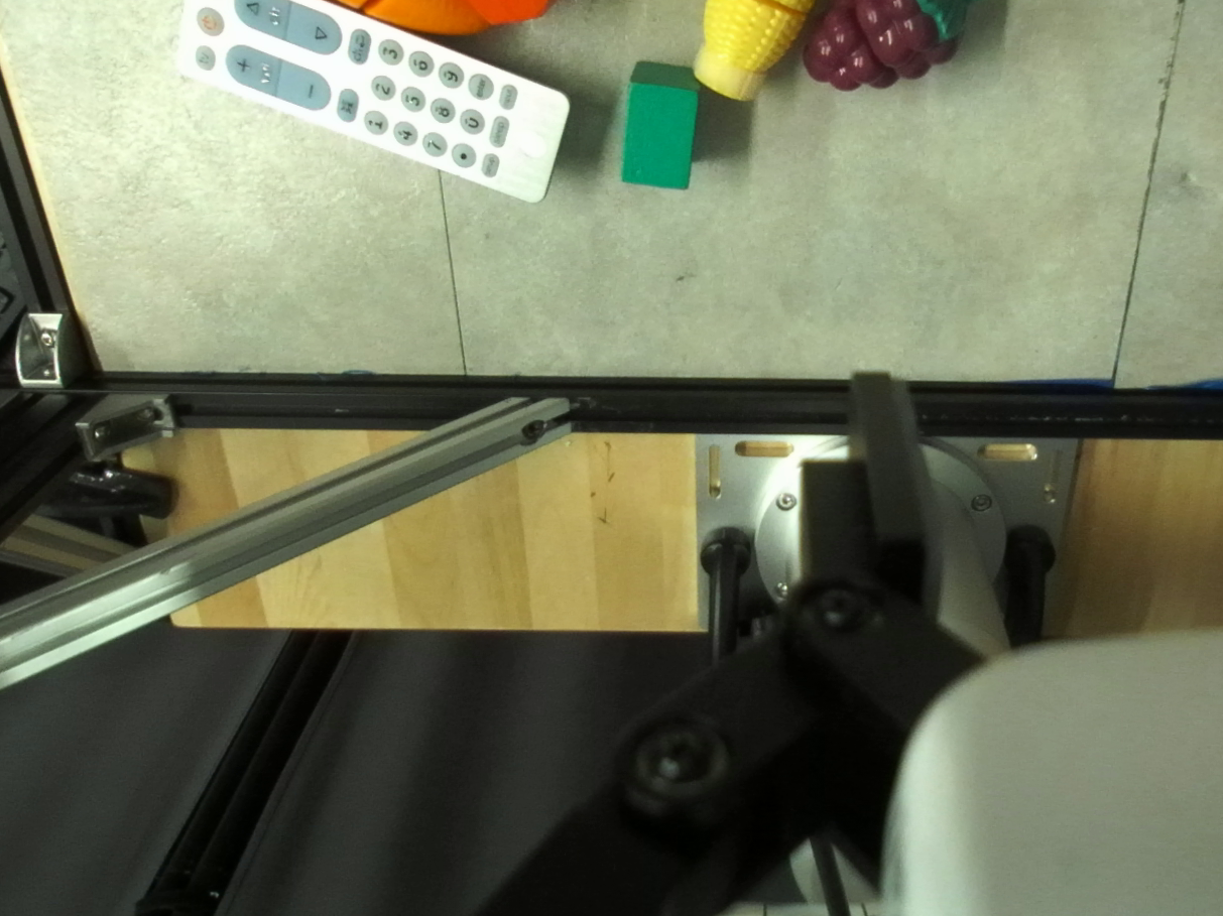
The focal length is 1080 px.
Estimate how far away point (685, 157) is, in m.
0.424
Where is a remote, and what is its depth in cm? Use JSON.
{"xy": [277, 46], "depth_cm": 41.7}
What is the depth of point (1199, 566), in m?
0.568
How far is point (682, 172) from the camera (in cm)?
42.6
